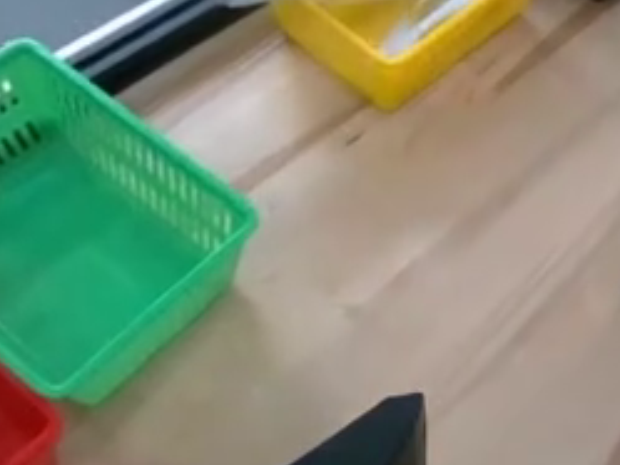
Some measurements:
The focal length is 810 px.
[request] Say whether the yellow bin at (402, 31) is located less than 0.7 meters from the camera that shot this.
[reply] Yes.
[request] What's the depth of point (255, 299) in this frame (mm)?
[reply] Estimated at 408 millimeters.
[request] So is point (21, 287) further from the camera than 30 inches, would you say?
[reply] No.
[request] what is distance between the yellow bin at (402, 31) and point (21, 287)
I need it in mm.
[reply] It comes to 239 millimeters.
